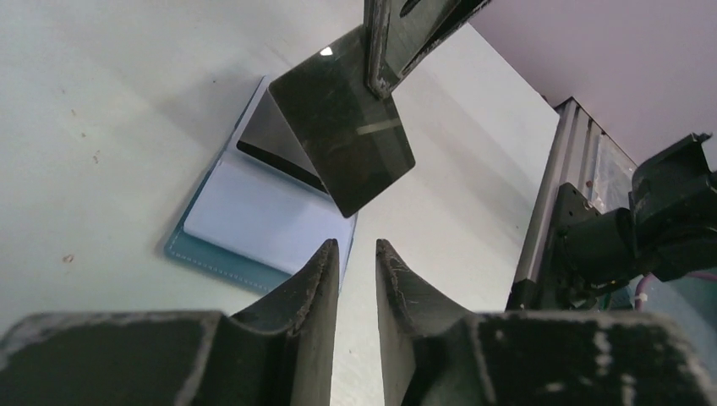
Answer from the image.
distance from camera to the spot at pixel (36, 116)? A rough figure will do. About 195 millimeters.
For this image, determine the depth of the spot at pixel (450, 153). A rough figure will do. About 361 millimeters.
Distance from the spot at pixel (556, 21) to the spot at pixel (450, 153)? A rough figure will do. About 327 millimeters.
what is distance between the spot at pixel (262, 181) and the spot at pixel (150, 76)
A rough figure will do. About 103 millimeters.
